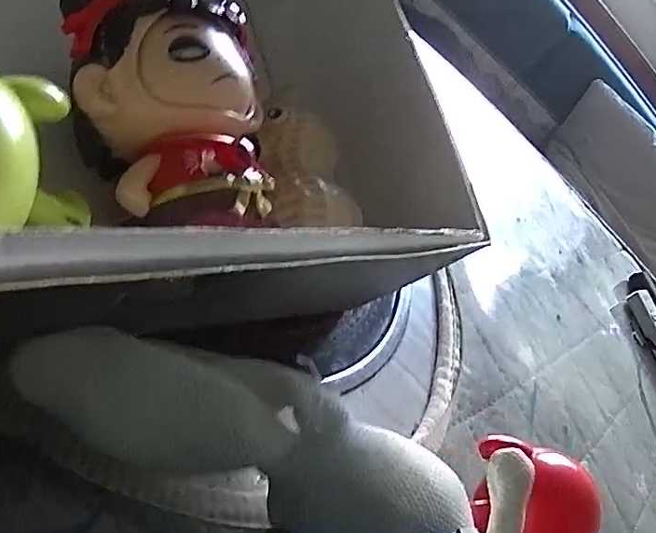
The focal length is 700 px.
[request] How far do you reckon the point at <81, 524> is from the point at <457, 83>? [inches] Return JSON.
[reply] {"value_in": 20}
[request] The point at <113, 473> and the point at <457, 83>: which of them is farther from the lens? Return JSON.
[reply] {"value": "point at <457, 83>"}
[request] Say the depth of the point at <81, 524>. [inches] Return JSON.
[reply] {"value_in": 6}
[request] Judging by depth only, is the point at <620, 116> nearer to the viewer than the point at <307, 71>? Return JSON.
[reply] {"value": false}
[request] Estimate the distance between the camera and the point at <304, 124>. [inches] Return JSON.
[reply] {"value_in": 9}
